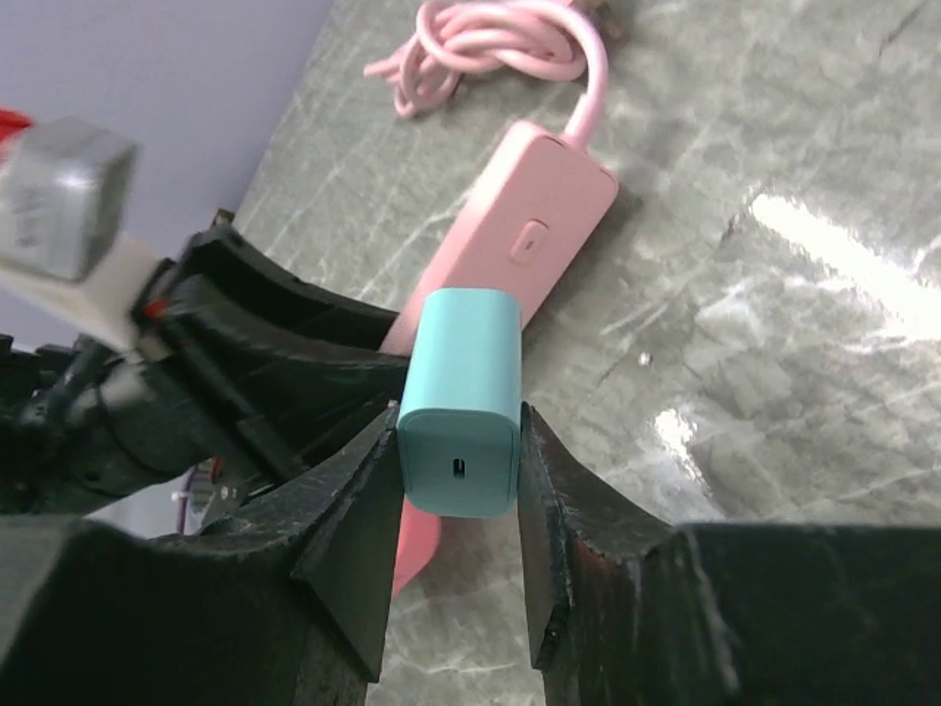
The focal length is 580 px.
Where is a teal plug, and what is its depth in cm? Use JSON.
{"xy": [462, 397], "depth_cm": 12.3}
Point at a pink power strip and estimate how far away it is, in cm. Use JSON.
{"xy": [540, 197], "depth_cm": 22.1}
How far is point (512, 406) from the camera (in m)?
0.126
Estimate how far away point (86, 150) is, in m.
0.172
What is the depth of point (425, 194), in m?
0.350
